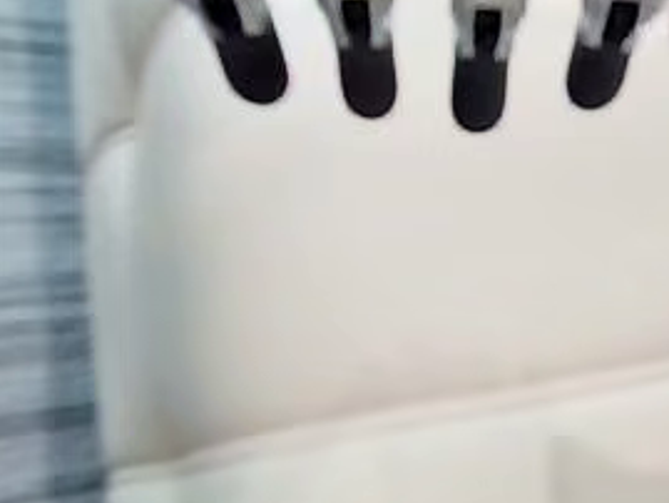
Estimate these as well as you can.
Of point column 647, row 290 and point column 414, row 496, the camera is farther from point column 647, row 290.
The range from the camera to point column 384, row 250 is 303 millimeters.
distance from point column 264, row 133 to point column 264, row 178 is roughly 19 millimeters
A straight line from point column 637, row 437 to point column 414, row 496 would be 102 millimeters long.
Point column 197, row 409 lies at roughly 339 millimeters from the camera.
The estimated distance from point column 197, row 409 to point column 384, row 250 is 110 millimeters.
